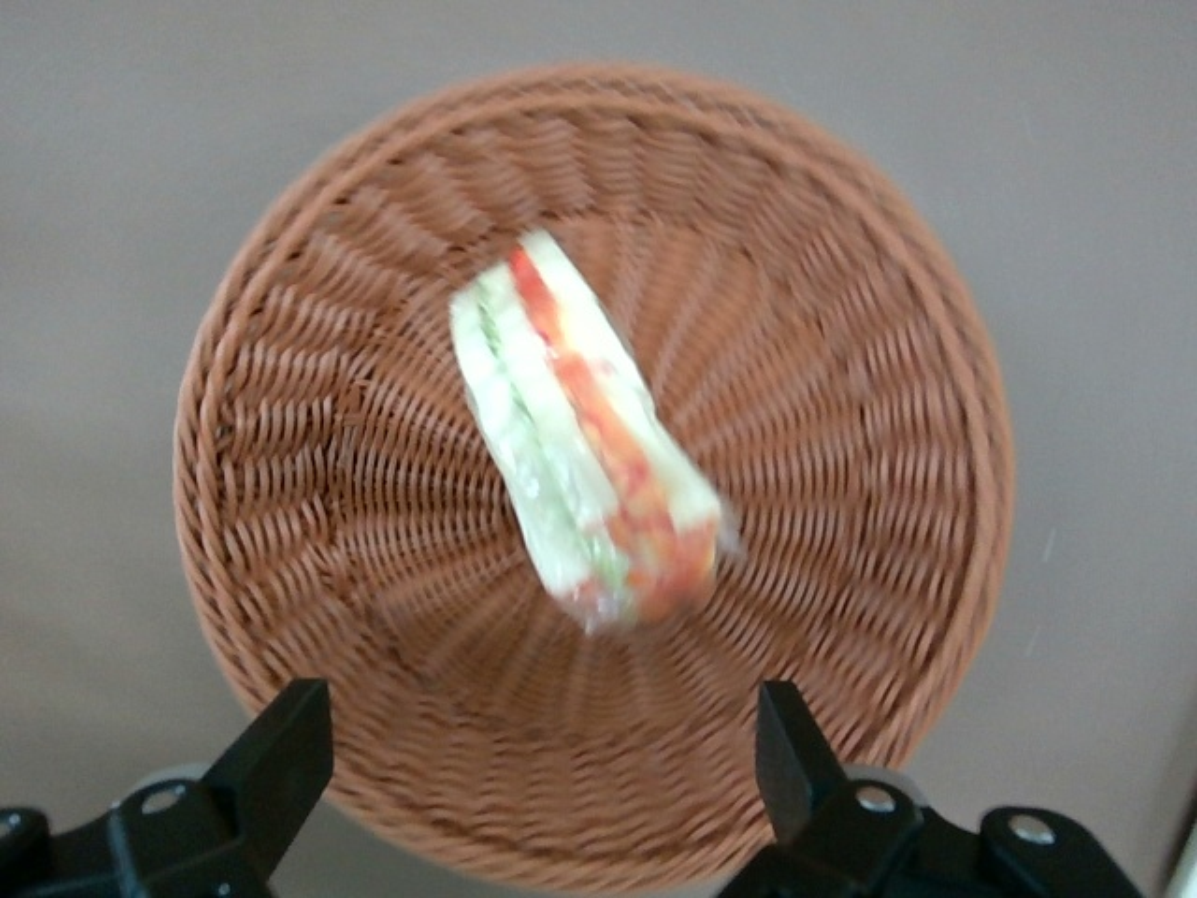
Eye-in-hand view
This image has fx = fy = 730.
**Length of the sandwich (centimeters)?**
about 11.1cm

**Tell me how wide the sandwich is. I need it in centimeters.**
about 4.6cm

